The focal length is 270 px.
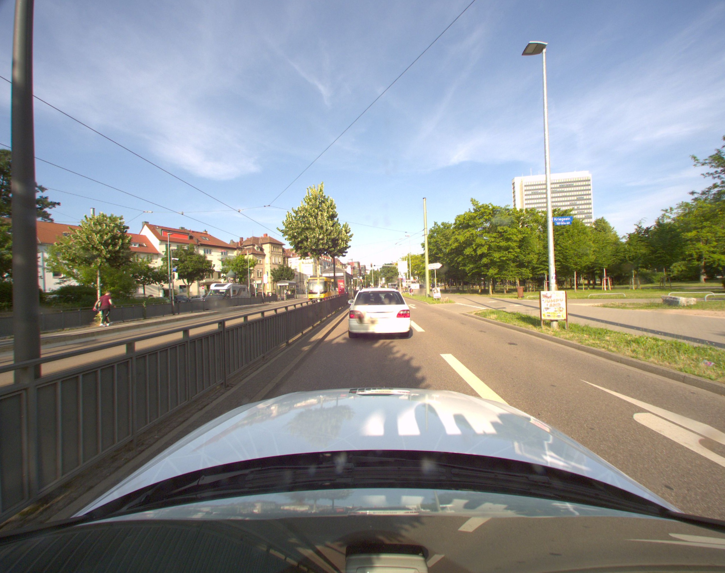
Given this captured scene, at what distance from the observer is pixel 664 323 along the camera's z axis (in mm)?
7894

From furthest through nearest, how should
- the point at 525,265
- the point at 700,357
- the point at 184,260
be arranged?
1. the point at 184,260
2. the point at 525,265
3. the point at 700,357

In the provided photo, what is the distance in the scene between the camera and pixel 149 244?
183ft

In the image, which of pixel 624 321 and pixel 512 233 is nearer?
pixel 624 321

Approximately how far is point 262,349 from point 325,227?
8.09 metres

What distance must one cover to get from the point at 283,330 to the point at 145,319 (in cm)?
1506

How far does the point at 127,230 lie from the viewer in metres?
15.0

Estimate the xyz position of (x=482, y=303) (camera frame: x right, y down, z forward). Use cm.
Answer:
(811, 127, 1924)

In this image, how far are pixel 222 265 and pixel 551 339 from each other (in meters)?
63.4

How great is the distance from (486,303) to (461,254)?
13.7 meters

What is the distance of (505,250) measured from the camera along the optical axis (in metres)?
29.1

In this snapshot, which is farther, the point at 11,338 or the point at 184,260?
the point at 184,260

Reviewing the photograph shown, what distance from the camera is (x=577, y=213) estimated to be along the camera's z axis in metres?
29.5

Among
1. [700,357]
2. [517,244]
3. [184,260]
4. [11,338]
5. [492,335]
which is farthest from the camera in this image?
[184,260]

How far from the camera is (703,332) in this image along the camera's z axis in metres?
6.62

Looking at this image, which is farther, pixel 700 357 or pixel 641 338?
pixel 641 338

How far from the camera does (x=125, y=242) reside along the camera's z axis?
14065mm

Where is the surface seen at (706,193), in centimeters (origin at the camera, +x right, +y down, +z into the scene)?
(2941, -786, 2356)

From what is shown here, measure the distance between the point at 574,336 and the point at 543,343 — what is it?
93 centimetres

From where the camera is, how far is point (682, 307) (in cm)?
1077

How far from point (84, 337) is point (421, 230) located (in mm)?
28507

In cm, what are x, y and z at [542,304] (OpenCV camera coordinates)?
(568, 62, 879)

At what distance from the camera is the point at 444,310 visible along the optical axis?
16895mm
